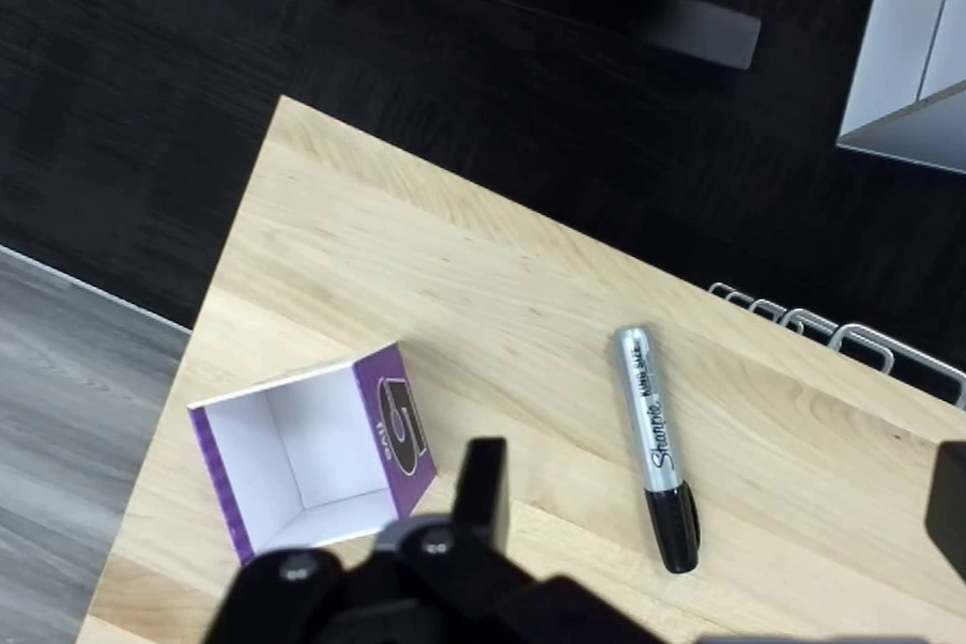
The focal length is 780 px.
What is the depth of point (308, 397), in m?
0.433
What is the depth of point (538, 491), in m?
0.444
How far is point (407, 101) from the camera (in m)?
1.259
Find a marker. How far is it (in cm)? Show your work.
Position in the image: (655, 428)
Edges: (626, 328), (687, 571)
Size in pixels = √((687 − 626)² + (571 − 328)²) = 251 px
Real size ≈ 13.7 cm
Distance from the camera = focal length × real size / size in pixels = 780 × 13.7 / 251 = 42.6 cm
